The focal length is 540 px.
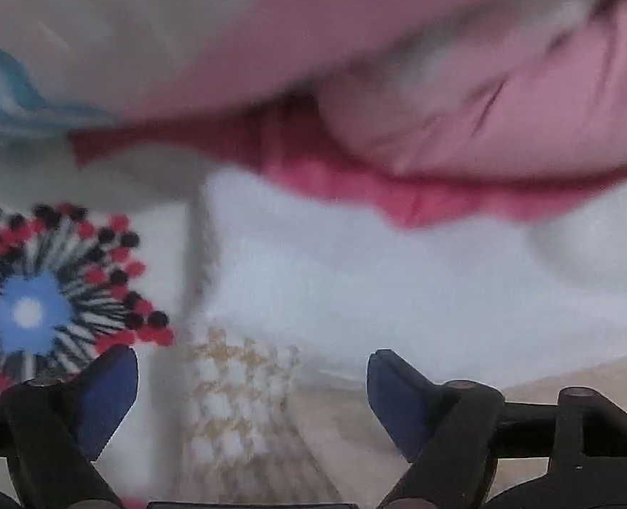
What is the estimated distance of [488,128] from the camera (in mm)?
292

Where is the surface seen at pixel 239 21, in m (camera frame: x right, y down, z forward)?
(-0.025, -0.083, 0.178)

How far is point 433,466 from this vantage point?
75 mm

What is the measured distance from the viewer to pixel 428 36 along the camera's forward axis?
0.243 meters

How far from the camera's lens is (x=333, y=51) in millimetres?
217

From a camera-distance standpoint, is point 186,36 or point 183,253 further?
point 183,253

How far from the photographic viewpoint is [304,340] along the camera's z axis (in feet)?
0.847

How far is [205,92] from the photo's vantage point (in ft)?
0.730

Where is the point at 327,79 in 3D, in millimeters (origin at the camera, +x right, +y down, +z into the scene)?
(9, -95, 284)

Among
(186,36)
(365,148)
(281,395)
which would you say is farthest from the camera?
(365,148)

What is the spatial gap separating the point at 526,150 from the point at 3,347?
0.992 ft

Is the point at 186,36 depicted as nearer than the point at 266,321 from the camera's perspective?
Yes

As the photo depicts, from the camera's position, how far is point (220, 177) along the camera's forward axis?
29.0 centimetres

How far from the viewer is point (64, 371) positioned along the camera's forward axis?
22.5cm

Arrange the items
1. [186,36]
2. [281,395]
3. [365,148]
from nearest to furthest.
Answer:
[186,36] < [281,395] < [365,148]

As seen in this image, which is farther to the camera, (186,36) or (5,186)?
(5,186)

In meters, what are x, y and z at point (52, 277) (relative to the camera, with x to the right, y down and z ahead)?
(-0.127, 0.012, 0.243)

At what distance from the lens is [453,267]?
0.295 metres

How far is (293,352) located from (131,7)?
0.166 m

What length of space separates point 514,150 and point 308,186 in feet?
0.408

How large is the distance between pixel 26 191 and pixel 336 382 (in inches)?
7.42

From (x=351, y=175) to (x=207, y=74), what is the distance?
122 millimetres

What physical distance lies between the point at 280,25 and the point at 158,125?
0.134m
